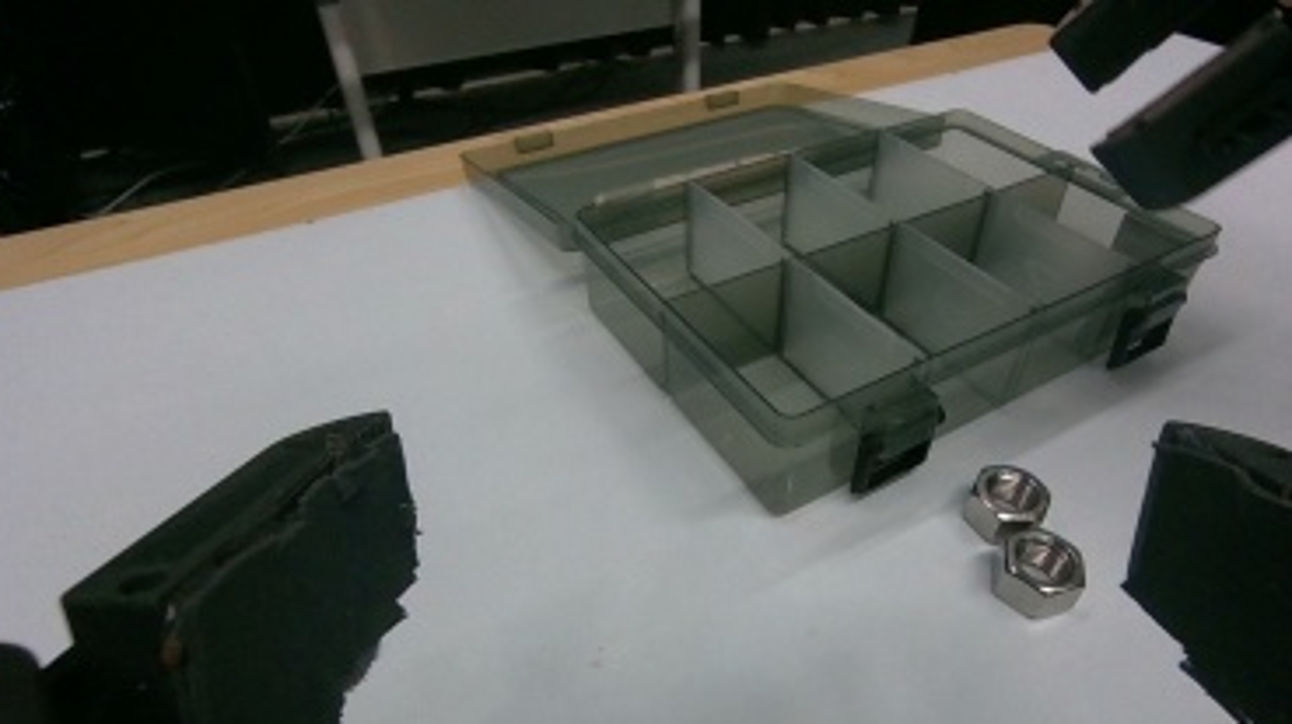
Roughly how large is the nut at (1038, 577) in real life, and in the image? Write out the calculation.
True size ≈ 2.3 cm
Opposite edges: (1022, 611), (1060, 535)
Size in the image = √((1060 − 1022)² + (611 − 535)²) = 85 px
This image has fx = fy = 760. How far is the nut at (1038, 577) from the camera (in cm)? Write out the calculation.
Depth = focal length × true size ÷ size in the image = 760 × 2.3 ÷ 85 = 20.6 cm
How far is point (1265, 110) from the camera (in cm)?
15.7
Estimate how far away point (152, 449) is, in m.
0.244
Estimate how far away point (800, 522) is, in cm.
22.4
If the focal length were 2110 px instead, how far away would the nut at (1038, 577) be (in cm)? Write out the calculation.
Depth = focal length × true size ÷ size in the image = 2110 × 2.3 ÷ 85 = 57.1 cm
